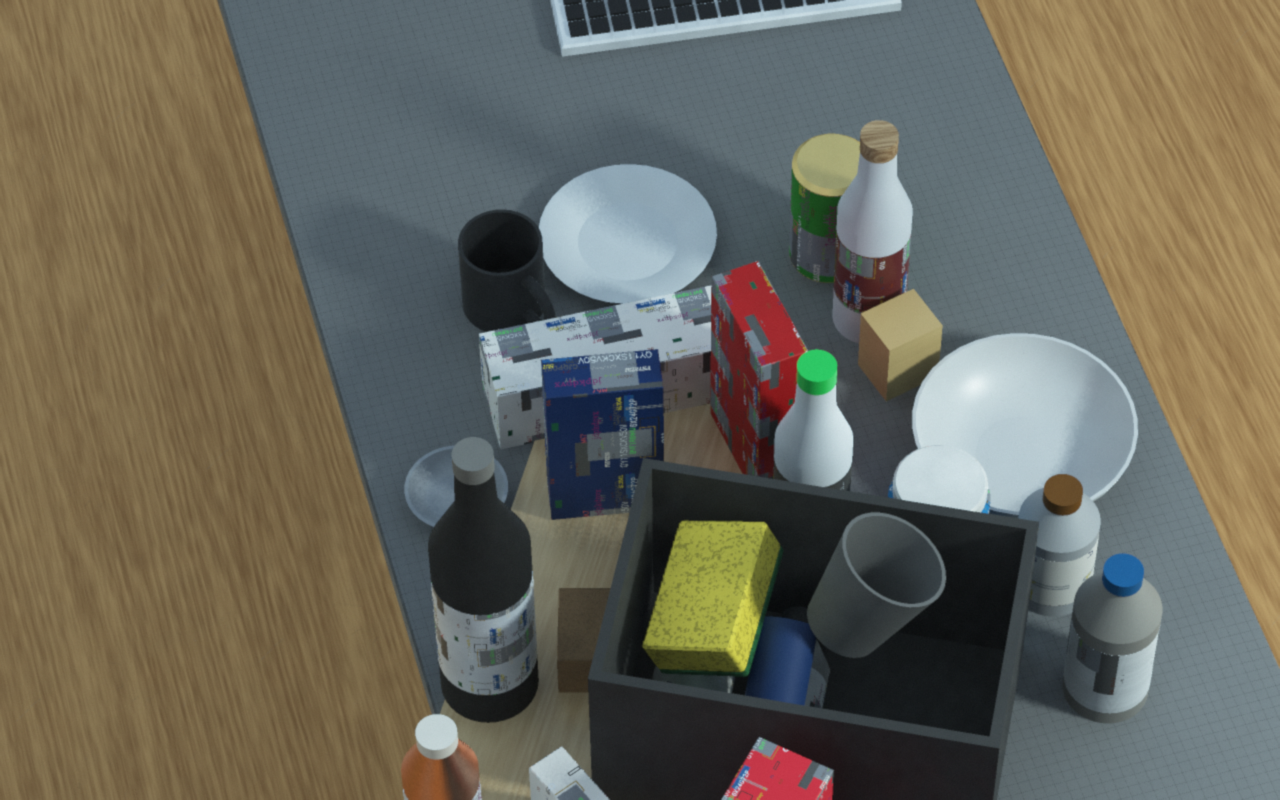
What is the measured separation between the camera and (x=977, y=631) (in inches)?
119.98

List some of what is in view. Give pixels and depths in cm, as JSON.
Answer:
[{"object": "bottle", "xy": [1061, 543], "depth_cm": 301.2}, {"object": "mug", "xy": [502, 271], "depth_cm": 329.0}]

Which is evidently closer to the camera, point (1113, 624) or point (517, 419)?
point (1113, 624)

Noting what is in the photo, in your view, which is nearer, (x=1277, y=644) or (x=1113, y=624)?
(x=1113, y=624)

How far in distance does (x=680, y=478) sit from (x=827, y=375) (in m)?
0.137

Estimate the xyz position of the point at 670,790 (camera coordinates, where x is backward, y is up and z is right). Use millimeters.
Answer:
(-2954, -292, 23)

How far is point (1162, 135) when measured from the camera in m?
4.271

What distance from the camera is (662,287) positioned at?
10.719 feet

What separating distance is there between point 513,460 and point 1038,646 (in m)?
0.450

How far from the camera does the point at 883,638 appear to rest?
114.55 inches

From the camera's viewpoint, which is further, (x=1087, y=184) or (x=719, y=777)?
(x=1087, y=184)

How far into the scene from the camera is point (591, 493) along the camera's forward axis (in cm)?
311.7

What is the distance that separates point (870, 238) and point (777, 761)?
20.12 inches

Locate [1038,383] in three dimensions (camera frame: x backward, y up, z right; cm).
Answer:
(-320.2, 1.3, 32.3)

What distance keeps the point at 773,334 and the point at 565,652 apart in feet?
0.953

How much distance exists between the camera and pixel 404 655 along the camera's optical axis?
388.5cm

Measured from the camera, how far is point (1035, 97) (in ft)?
14.125

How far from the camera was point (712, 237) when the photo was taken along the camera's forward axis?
129.74 inches
